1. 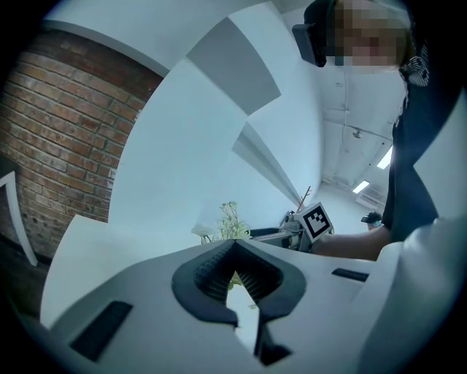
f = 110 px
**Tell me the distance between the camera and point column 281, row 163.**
1.01 m

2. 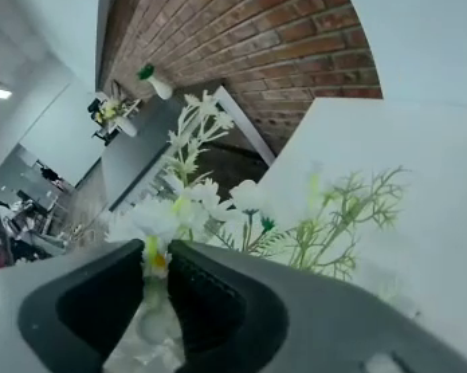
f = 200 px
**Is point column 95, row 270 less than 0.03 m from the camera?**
No

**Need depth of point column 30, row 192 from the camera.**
3.61 m

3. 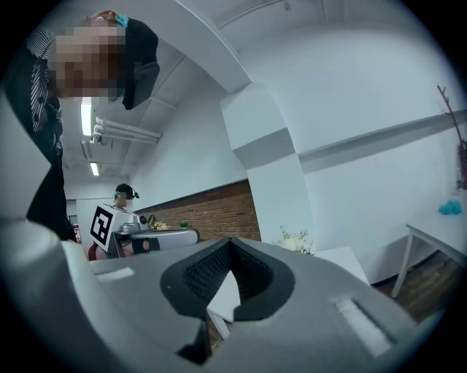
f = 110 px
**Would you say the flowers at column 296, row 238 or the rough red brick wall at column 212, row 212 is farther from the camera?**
The rough red brick wall

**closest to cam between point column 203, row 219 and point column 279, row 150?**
Point column 279, row 150

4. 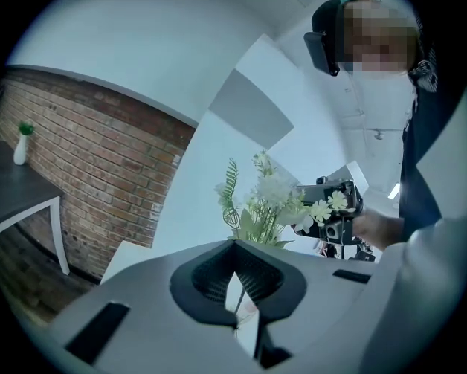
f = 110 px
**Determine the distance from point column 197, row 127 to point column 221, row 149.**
0.15 m

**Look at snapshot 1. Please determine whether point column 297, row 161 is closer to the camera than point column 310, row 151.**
Yes

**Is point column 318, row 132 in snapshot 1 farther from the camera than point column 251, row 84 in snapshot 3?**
Yes

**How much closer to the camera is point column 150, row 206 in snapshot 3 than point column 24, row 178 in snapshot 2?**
1.17 m

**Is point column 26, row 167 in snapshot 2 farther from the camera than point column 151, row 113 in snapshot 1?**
Yes

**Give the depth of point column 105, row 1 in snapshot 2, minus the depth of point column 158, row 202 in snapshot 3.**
-1.36 m

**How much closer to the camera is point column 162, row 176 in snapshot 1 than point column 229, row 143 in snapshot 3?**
0.66 m

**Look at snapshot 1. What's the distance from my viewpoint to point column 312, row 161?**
1.82 m

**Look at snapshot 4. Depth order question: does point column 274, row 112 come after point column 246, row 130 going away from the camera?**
No

